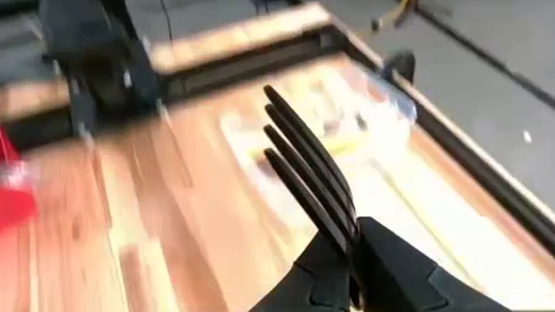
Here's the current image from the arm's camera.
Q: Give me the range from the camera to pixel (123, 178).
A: It's about 528 millimetres away.
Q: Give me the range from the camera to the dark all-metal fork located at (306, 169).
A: It's about 99 millimetres away.
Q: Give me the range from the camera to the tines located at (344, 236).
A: It's about 86 millimetres away.
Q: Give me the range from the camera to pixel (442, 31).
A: It's about 2293 millimetres away.
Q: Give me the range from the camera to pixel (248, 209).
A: It's about 468 millimetres away.
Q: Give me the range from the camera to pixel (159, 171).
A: It's about 528 millimetres away.
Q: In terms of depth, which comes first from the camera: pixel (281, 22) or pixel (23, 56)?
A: Going with pixel (281, 22).
